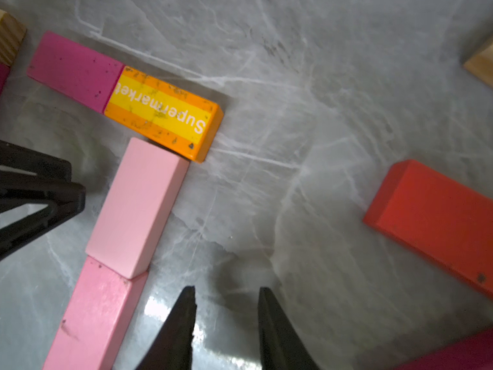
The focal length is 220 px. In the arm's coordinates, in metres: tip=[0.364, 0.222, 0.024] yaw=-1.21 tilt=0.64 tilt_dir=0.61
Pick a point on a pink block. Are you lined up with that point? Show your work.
Pink block: at (98, 314)
Where the gripper would land if it went straight down: (233, 289)
Error right in the picture ≈ -0.064 m
Error up in the picture ≈ -0.011 m
Picture right, in the arm's axes = (cos(yaw), sin(yaw)) = (cos(-1.21), sin(-1.21)) = (0.353, -0.936)
Picture up, in the arm's axes = (-sin(yaw), cos(yaw)) = (0.936, 0.353)
Move = error right × picture right + error up × picture up = -0.064 × (0.353, -0.936) + (-0.011) × (0.936, 0.353) = (-0.033, 0.056) m
Goal = tip + move = (0.364, 0.222) + (-0.033, 0.056) = (0.331, 0.278) m
Distance to move = √((-0.033)² + 0.056²) = 0.065 m
Lined up (within 0.02 m)? 0.065 ≥ 0.02, so no
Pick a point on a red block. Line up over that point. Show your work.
Red block: at (455, 230)
Where the gripper would land if it went straight down: (233, 289)
Error right in the picture ≈ 0.088 m
Error up in the picture ≈ 0.030 m
Picture right, in the arm's axes = (cos(yaw), sin(yaw)) = (cos(-1.21), sin(-1.21)) = (0.353, -0.936)
Picture up, in the arm's axes = (-sin(yaw), cos(yaw)) = (0.936, 0.353)
Move = error right × picture right + error up × picture up = 0.088 × (0.353, -0.936) + 0.030 × (0.936, 0.353) = (0.059, -0.072) m
Goal = tip + move = (0.364, 0.222) + (0.059, -0.072) = (0.423, 0.150) m
Distance to move = √(0.059² + (-0.072)²) = 0.093 m
Lined up already (within 0.02 m)? 0.093 ≥ 0.02, so no
